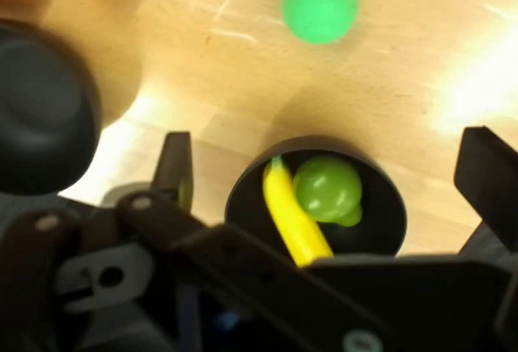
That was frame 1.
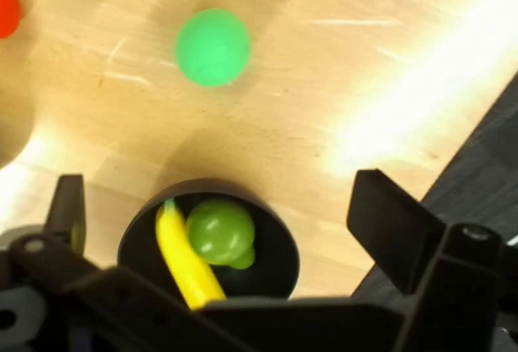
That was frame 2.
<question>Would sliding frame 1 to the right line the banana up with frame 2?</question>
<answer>no</answer>
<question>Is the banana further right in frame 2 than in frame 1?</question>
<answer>no</answer>
